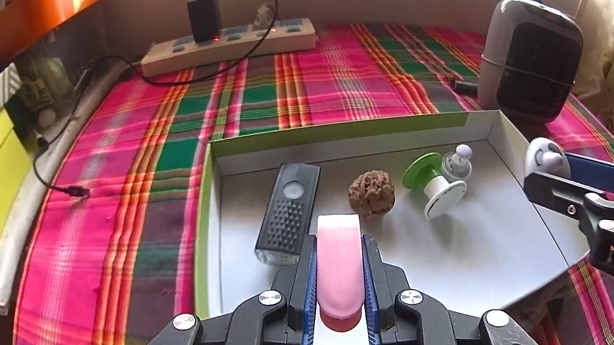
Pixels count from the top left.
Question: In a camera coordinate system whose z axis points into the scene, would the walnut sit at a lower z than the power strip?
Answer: Yes

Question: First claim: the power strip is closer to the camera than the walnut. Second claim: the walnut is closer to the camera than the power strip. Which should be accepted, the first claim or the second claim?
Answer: The second claim

